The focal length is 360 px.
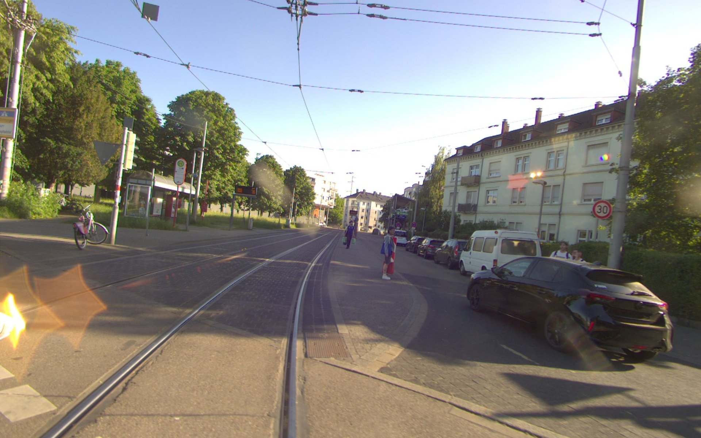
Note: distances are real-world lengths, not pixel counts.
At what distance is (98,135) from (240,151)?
17.5m

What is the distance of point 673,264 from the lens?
995 cm

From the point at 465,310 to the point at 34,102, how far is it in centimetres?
2535

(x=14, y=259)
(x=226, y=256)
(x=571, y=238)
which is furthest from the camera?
(x=571, y=238)

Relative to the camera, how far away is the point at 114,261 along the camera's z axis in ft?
29.2

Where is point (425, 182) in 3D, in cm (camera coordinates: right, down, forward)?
(1250, -762, 6117)

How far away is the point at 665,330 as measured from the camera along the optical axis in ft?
17.7

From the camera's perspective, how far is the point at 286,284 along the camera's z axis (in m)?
8.62

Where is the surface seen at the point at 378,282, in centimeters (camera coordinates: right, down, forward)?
(78, 153, 1064)

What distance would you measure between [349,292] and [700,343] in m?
7.87

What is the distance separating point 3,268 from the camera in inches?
257

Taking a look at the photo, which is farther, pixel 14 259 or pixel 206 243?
pixel 206 243

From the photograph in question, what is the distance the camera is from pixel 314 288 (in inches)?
335

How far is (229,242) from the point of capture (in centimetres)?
1842

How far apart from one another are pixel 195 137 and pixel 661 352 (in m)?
39.7

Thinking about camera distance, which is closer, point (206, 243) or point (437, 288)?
point (437, 288)

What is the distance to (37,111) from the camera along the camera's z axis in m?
21.3

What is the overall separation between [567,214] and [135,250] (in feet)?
122

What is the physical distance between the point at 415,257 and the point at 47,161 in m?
25.0

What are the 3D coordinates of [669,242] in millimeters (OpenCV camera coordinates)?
(12984, 518, 14737)

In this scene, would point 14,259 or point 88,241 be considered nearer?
point 14,259

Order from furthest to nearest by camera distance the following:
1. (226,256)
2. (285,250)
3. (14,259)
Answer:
1. (285,250)
2. (226,256)
3. (14,259)

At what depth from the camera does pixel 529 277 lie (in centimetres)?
675
